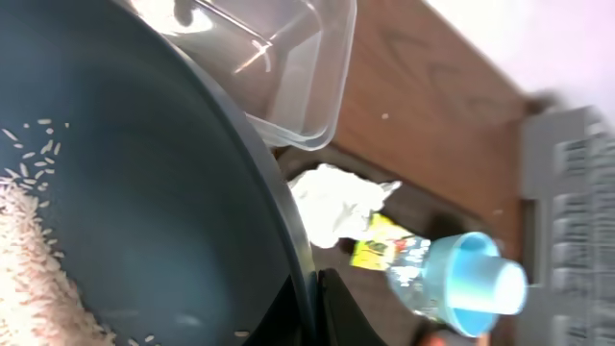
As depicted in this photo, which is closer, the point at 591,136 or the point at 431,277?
the point at 431,277

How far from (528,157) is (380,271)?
0.421 metres

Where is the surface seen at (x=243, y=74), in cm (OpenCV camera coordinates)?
(-6.0, -8.9, 27.9)

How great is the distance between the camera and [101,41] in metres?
0.102

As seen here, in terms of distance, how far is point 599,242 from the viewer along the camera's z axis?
0.497 m

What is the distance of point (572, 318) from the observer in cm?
45.2

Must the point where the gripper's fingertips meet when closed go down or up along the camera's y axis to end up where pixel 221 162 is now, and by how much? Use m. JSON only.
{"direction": "up", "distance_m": 0.037}

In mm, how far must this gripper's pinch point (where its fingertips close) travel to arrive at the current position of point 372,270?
268

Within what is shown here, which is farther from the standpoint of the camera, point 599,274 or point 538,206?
point 538,206

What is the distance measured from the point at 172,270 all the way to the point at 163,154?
47 millimetres

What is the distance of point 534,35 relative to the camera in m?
0.476

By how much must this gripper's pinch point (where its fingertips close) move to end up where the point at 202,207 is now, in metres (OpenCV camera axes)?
(-0.039, -0.022, 0.019)

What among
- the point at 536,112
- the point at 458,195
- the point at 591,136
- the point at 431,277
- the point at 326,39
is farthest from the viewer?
the point at 536,112

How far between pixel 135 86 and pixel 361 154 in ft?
0.903

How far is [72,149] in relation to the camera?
0.421 ft

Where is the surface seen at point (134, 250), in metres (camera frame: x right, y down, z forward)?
(-0.074, 0.032, 0.130)

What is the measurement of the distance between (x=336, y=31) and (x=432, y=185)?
269mm

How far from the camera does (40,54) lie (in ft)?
0.362

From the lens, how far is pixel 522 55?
521 millimetres

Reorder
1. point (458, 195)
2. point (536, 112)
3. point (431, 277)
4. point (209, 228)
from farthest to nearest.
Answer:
1. point (536, 112)
2. point (458, 195)
3. point (431, 277)
4. point (209, 228)

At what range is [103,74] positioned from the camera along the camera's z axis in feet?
0.360

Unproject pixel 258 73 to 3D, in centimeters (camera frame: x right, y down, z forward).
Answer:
(-4.7, -9.2, 28.7)

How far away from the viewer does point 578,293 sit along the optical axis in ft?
1.509

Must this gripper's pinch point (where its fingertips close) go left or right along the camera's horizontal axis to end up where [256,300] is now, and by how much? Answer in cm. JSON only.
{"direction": "left", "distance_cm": 1.8}

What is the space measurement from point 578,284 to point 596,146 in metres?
0.250

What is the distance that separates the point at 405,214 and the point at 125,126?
0.334 metres

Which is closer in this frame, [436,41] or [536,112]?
[436,41]
